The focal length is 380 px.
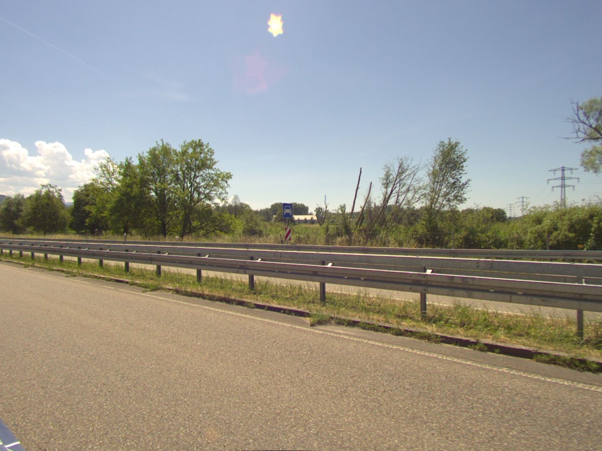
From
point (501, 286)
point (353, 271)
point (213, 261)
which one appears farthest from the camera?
point (213, 261)

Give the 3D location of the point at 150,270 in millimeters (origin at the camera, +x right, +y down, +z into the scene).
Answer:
(-5084, 1458, 12393)

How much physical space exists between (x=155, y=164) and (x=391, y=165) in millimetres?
27909

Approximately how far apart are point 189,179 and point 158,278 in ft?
125

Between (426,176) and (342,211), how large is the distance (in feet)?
23.0

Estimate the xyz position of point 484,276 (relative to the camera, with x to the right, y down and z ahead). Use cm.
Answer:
(281, 77, 594)

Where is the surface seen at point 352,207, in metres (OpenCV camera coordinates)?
(4.12, -1.45, 30.69)

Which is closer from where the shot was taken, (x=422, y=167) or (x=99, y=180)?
(x=422, y=167)

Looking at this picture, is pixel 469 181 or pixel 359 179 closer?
pixel 469 181

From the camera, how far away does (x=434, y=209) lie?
2772 cm

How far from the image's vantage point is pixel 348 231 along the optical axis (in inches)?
1150

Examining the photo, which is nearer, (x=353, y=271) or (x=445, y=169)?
(x=353, y=271)

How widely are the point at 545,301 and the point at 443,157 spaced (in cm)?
2335

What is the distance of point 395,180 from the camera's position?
35018 mm

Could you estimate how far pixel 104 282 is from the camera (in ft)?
35.6

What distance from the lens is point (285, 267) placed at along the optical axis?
748cm

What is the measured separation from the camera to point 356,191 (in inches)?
1208

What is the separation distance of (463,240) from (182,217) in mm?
32378

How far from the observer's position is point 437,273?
561cm

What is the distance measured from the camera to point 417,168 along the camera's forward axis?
100.0 ft

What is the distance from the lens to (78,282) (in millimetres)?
10754

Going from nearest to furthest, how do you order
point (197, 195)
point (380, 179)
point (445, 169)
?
point (445, 169)
point (380, 179)
point (197, 195)

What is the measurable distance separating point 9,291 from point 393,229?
1015 inches
